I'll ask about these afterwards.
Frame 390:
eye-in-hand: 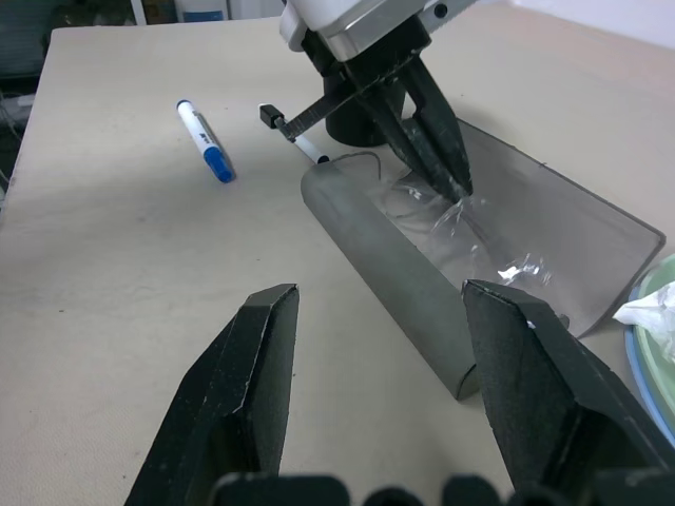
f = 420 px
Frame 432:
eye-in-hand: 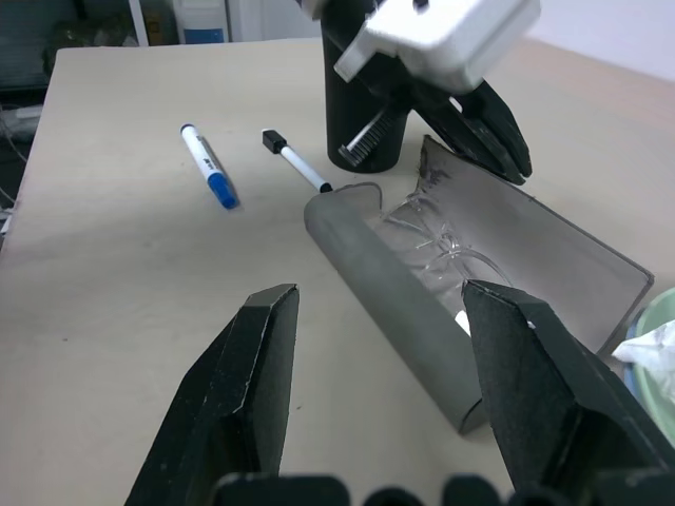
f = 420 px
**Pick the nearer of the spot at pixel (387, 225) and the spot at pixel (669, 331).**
spot at pixel (669, 331)

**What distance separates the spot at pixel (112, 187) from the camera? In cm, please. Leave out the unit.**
29.4

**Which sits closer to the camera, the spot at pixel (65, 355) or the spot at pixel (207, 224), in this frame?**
spot at pixel (65, 355)

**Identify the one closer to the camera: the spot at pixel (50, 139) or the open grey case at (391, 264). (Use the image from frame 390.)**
open grey case at (391, 264)

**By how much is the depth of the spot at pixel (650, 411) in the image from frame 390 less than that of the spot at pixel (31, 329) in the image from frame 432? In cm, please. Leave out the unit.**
3.9

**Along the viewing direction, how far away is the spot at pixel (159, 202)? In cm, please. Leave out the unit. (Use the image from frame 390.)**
25.7

